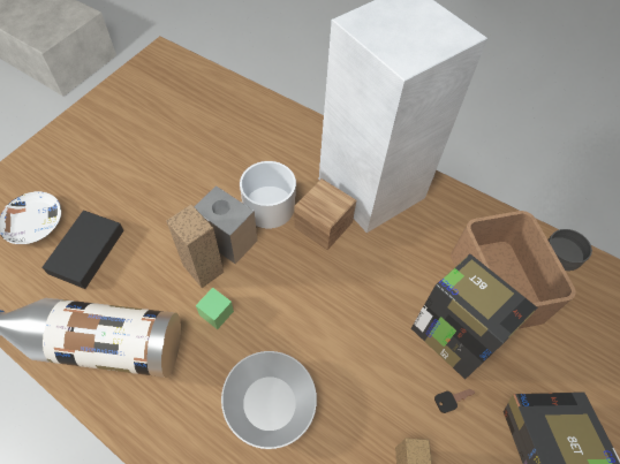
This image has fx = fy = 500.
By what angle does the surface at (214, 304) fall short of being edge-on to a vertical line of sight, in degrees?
90
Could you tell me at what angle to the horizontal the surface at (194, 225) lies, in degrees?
0
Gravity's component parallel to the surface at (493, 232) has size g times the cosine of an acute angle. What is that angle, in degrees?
0
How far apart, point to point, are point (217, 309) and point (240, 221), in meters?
0.10
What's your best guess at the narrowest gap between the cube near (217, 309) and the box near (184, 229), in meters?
0.02
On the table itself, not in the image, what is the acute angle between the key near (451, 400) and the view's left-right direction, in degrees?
20
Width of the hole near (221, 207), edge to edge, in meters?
0.02
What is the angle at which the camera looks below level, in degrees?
58
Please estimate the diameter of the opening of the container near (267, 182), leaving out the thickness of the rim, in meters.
0.07
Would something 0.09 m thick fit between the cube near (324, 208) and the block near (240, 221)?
nope
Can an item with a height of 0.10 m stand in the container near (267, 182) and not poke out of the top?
nope
